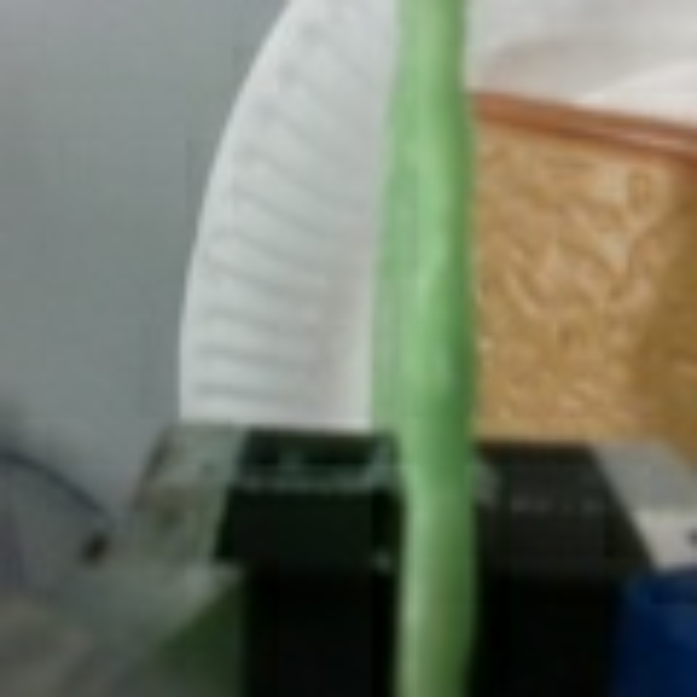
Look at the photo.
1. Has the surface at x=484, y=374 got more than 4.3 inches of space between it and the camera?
yep
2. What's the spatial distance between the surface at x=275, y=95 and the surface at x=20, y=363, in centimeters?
15 centimeters
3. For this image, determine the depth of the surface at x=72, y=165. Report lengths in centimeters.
25 centimeters
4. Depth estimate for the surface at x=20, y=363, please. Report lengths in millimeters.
282 millimeters
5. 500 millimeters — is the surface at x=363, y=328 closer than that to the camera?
yep
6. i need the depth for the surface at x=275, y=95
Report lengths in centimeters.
17 centimeters
